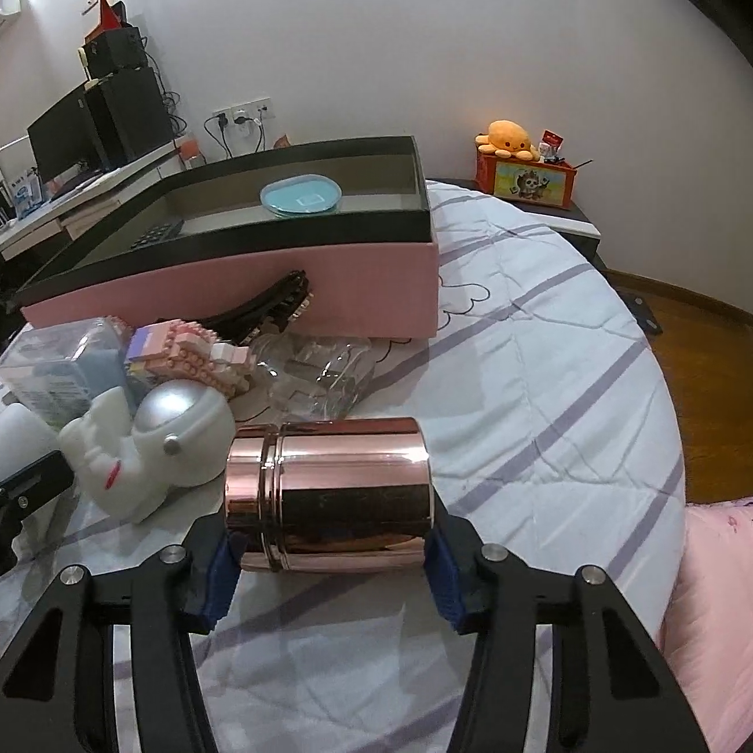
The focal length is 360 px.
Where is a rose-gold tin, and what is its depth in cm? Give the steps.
Location: (332, 493)
Opposite edges: (225, 502), (436, 491)
Apparent span = √((436 - 225)² + (502 - 491)²) = 211 px
Physical span ≈ 5.4 cm
Distance = focal length · physical span / apparent span = 360 · 5.4 / 211 = 9.2 cm
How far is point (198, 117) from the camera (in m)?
1.038
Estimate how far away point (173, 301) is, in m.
0.168
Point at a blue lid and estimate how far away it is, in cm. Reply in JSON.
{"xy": [301, 196], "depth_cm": 21.4}
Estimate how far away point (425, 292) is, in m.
0.143
